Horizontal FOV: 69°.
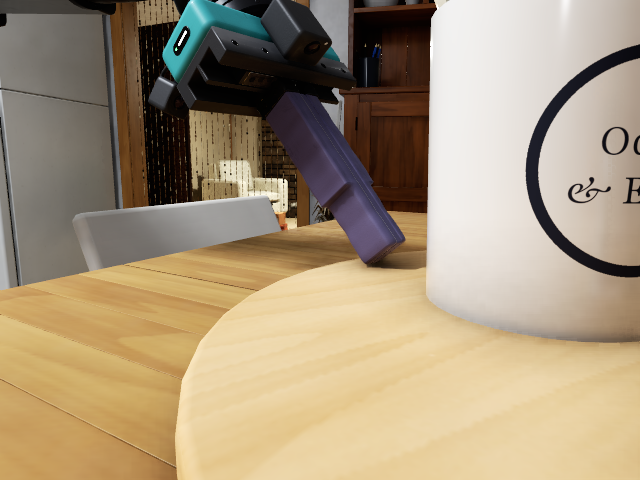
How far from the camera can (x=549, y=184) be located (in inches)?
6.33

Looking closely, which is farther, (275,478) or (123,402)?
(123,402)

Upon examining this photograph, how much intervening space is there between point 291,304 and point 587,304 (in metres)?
0.116

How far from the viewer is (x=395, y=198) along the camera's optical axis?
1.807 m

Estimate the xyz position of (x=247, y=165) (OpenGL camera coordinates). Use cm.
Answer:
(-101.1, 103.9, -649.1)

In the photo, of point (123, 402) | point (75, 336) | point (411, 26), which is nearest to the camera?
point (123, 402)

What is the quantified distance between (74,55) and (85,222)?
1.887 metres

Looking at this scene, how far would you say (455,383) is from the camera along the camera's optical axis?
0.444ft

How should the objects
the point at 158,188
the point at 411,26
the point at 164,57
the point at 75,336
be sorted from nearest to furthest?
the point at 75,336 < the point at 164,57 < the point at 411,26 < the point at 158,188

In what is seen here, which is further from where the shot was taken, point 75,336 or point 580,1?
point 75,336

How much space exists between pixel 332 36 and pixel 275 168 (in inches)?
203.69

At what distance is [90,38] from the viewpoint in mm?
2203

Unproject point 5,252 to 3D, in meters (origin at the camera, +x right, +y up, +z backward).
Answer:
(-1.216, -0.048, -1.800)

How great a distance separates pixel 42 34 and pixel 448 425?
2343 mm

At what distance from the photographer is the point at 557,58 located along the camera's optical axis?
0.153 metres

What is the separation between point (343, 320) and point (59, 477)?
0.356 feet

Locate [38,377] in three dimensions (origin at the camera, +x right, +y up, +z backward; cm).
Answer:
(-12.8, -6.2, -21.1)

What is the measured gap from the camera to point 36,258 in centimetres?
194.5

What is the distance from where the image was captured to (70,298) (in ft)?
1.088

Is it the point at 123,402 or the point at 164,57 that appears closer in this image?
the point at 123,402

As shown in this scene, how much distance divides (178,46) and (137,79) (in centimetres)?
243.4

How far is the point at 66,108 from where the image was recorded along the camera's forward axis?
207.4cm

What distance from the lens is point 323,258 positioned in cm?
46.7
